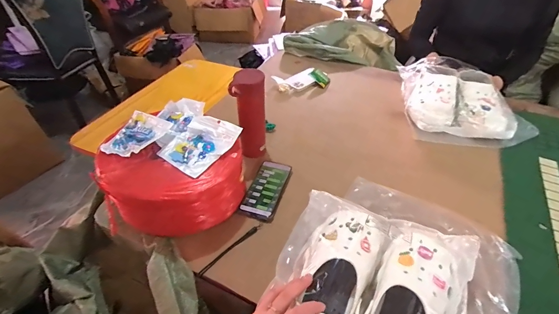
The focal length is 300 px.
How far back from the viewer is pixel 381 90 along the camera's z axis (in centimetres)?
106.9

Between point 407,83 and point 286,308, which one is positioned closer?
point 286,308

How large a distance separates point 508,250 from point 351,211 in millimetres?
319

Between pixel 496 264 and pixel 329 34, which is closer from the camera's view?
pixel 496 264

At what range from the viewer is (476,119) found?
0.835 m

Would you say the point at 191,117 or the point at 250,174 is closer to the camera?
the point at 191,117

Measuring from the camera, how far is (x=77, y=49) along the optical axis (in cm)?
154.3

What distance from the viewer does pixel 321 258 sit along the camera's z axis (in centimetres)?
48.0

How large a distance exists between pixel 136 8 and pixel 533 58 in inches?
98.02

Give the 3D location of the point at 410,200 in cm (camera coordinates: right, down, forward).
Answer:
(29.5, 9.9, 68.8)

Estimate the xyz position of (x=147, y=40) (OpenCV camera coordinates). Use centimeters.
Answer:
(-86.1, -76.2, 198.4)

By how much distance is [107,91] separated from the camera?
2.029 m

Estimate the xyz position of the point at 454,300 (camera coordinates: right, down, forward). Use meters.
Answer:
(0.269, 0.222, 0.470)

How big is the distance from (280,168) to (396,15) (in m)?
2.085

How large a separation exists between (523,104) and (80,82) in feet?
7.315

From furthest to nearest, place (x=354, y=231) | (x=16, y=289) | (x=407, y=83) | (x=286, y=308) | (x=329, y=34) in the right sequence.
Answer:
(x=329, y=34) > (x=407, y=83) > (x=16, y=289) > (x=354, y=231) > (x=286, y=308)

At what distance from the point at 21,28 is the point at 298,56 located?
133.7cm

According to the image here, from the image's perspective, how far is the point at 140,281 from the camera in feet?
2.887

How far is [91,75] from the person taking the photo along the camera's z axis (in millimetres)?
1803

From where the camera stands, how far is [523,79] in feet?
7.464

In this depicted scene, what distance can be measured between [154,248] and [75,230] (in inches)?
11.78

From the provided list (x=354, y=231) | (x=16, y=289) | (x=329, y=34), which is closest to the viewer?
(x=354, y=231)

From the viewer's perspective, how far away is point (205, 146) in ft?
2.006
